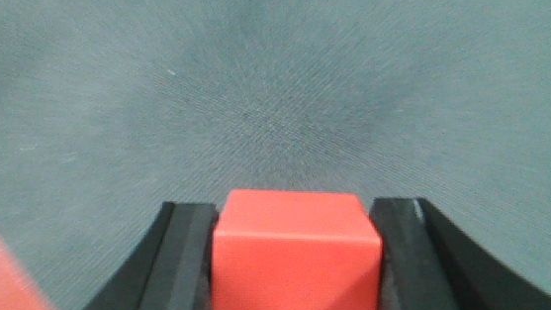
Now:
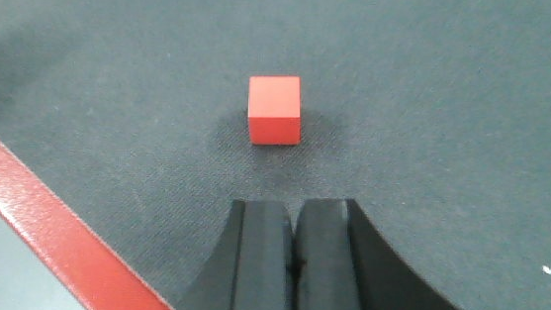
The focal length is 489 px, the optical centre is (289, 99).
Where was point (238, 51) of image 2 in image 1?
[276, 73]
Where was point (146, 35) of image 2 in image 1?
[146, 29]
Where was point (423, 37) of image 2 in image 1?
out of view
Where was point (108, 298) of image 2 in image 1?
out of view
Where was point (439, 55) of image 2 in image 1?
out of view
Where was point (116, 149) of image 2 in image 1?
[105, 225]
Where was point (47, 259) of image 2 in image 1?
out of view
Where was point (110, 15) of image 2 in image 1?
out of view
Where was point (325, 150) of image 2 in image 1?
hidden
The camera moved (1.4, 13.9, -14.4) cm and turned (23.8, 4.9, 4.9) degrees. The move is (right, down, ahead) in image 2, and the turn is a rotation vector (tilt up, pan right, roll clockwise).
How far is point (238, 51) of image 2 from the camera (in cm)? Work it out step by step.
Match in image 1: (276, 73)
Lens distortion: small
With the camera's turn undone = (276, 73) rotated by (-23.8, -4.9, -4.9) degrees = (238, 288)
Disparity in y = 288 - 51 = 237 px
Pixels from centre = 288 - 99 = 189 px
Depth = (focal length × move down - pixels from centre × move ahead) / disparity = (489 × 13.9 - 189 × (-14.4)) / 237 = (6797.1 - (-2721.6)) / 237 = 9518.7 / 237 = 40.2 cm
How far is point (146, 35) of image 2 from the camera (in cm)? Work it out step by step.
Match in image 1: (146, 29)
Lens distortion: small
With the camera's turn undone = (146, 29) rotated by (-23.8, -4.9, -4.9) degrees = (96, 252)
Disparity in y = 252 - 35 = 217 px
Pixels from centre = 252 - 99 = 153 px
Depth = (focal length × move down - pixels from centre × move ahead) / disparity = (489 × 13.9 - 153 × (-14.4)) / 217 = (6797.1 - (-2203.2)) / 217 = 9000.3 / 217 = 41.5 cm
